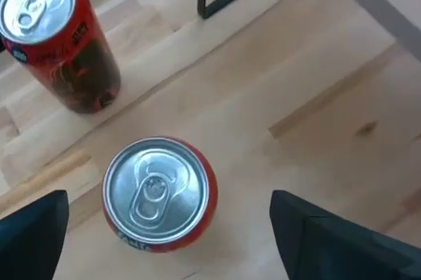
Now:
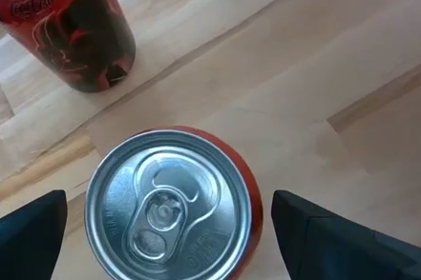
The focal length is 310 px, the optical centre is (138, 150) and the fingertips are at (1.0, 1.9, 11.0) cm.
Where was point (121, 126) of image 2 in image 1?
[112, 139]
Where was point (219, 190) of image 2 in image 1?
[189, 174]
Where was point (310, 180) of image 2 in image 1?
[260, 174]
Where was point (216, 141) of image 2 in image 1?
[187, 145]
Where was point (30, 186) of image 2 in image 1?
[36, 191]
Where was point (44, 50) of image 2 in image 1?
[56, 84]
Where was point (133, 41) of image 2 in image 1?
[119, 72]
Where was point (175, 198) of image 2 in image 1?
[161, 180]
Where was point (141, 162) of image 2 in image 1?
[138, 159]
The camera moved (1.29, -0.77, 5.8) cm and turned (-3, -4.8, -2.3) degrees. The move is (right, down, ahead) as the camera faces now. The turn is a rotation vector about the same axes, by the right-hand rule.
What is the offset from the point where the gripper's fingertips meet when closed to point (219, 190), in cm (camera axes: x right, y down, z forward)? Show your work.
Match in image 1: (189, 174)
Lens distortion: small
Without the rotation = (189, 174) rotated by (3, 4.8, 2.3) degrees = (215, 161)
Disparity in y = 161 - 190 = -29 px
Pixels from centre = 161 - 150 = 11 px
Depth = (focal length * move down - pixels from centre * move ahead) / disparity = (310 * (-0.77) - 11 * 5.8) / (-29) = (-238.7 - 63.8) / (-29) = -302.5 / (-29) = 10.4 cm
Right of the camera = (x - centre x) * depth / focal length = (219 - 138) * 10.4 / 310 = 2.7 cm
Down from the camera = (y - centre y) * depth / focal length = (190 - 150) * 10.4 / 310 = 1.3 cm
Offset = (right, down, depth) - fingertips = (2.7, 1.3, 10.4) - (1.0, 1.9, 11.0) = (1.7, -0.6, -0.6) cm
Would closing now pinch that exact spot? yes
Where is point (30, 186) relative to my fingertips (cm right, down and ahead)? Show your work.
Match in image 1: (36, 191)
Lens distortion: small
Without the rotation = (36, 191) rotated by (3, 4.8, 2.3) degrees = (63, 170)
Disparity in x = 63 - 30 = 33 px
Pixels from centre = 63 - 138 = -75 px
Depth = (focal length * move right - pixels from centre * move ahead) / disparity = (310 * 1.29 - (-75) * 5.8) / 33 = (399.9 - (-435)) / 33 = 834.9 / 33 = 25.3 cm
Right of the camera = (x - centre x) * depth / focal length = (30 - 138) * 25.3 / 310 = -8.8 cm
Down from the camera = (y - centre y) * depth / focal length = (186 - 150) * 25.3 / 310 = 2.9 cm
Offset = (right, down, depth) - fingertips = (-8.8, 2.9, 25.3) - (1.0, 1.9, 11.0) = (-9.8, 1.0, 14.3) cm
Would closing now pinch that exact spot? no
